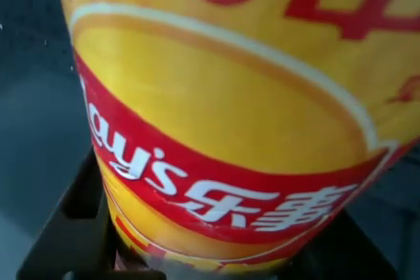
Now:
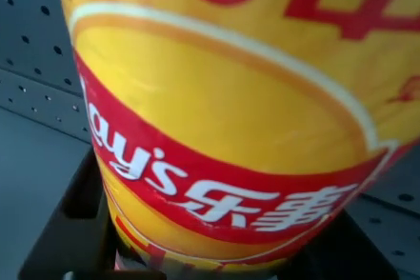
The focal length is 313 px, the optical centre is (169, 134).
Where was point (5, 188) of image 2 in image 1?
[67, 128]
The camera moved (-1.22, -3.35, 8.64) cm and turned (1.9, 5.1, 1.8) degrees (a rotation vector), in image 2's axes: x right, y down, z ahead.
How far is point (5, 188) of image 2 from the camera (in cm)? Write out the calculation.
Same point in image 1: (67, 128)
Lens distortion: small
Without the rotation = (67, 128) rotated by (-1.9, -5.1, -1.8) degrees = (35, 142)
Parallax in y = 142 - 188 = -46 px
Pixels from centre = 142 - 134 = 8 px
Depth = (focal length × move down - pixels from centre × move ahead) / parallax = (313 × (-3.35) - 8 × 8.64) / (-46) = (-1048.55 - 69.12) / (-46) = -1117.67 / (-46) = 24.3 cm
